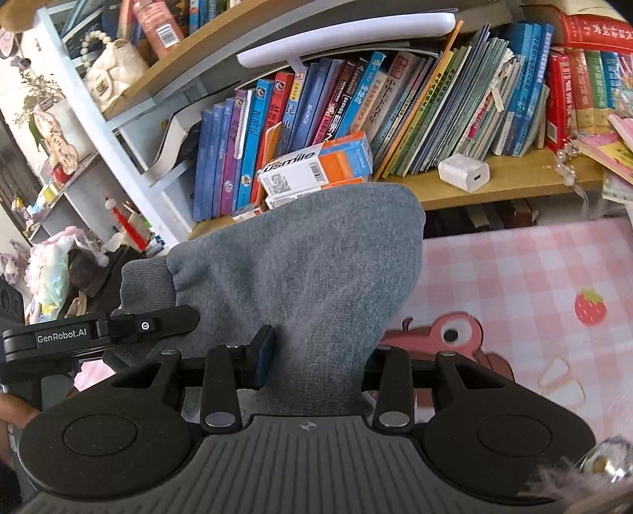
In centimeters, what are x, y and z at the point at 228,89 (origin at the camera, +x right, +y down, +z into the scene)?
(-14.5, -32.6, 46.8)

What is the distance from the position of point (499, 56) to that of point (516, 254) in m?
0.235

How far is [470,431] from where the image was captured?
0.049m

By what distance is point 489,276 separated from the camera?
0.255 metres

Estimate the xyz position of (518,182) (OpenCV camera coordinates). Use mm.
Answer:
(250, -97, 274)

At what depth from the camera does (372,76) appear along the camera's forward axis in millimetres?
296

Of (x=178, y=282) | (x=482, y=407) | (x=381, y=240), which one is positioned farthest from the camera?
(x=178, y=282)

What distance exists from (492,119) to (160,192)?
519 millimetres

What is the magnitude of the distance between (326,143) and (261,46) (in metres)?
0.166

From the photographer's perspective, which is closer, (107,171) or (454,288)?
(454,288)

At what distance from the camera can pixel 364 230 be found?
5.39 inches

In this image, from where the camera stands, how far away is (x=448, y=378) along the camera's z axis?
2.73 inches

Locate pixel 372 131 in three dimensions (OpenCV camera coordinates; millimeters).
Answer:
(85, -172, 349)

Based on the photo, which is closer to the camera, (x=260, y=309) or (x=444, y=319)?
(x=260, y=309)

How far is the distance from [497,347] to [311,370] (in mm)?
191

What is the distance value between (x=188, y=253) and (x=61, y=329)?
0.096m

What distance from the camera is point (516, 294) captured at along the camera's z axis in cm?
22.7

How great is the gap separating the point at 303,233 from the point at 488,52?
322 mm

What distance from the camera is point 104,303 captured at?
1.774 ft

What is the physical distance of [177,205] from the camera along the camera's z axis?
533 millimetres

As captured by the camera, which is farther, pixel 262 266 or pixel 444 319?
pixel 444 319

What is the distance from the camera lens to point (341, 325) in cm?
9.9

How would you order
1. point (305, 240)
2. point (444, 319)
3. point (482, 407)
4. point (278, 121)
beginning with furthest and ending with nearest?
point (278, 121), point (444, 319), point (305, 240), point (482, 407)
